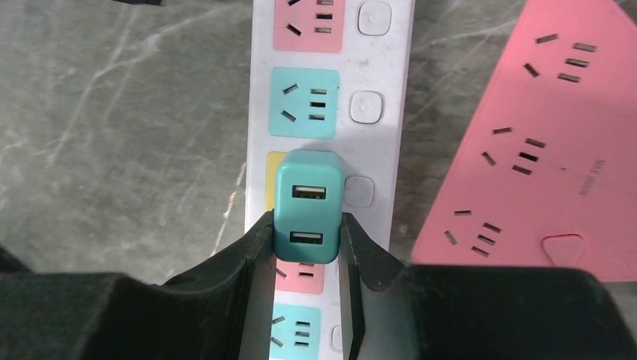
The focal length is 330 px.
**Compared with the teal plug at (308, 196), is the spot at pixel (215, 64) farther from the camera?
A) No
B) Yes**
B

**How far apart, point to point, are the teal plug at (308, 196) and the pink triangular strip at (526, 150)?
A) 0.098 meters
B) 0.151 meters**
A

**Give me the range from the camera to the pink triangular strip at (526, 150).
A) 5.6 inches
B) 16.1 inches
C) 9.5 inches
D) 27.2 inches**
A

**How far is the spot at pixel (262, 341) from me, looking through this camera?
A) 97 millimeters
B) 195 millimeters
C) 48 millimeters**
A

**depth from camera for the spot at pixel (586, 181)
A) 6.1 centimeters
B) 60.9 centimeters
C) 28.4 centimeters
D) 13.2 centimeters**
D

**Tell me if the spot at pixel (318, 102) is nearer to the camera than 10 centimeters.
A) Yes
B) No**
B

